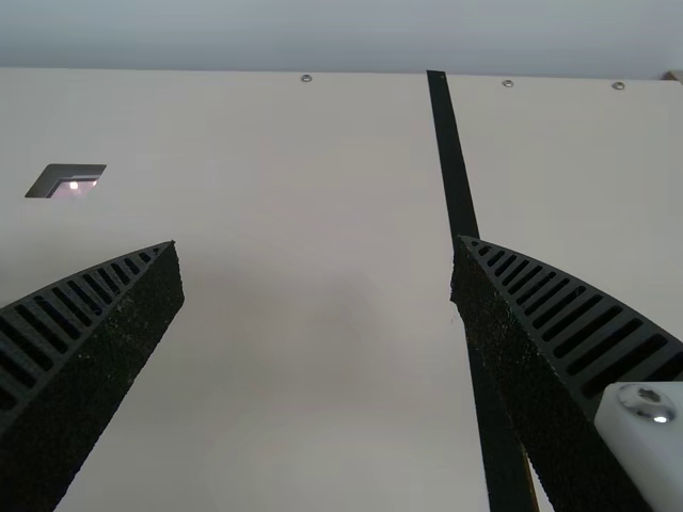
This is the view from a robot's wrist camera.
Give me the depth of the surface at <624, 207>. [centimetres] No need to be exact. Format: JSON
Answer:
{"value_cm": 40}
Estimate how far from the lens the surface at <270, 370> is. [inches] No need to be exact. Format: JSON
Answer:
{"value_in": 12}
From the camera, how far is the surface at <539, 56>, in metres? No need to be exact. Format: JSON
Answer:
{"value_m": 0.57}
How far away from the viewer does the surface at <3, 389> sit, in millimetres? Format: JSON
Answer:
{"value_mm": 67}
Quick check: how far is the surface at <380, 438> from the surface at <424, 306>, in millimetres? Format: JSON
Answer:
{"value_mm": 106}
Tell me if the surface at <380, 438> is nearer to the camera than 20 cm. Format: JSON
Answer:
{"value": false}
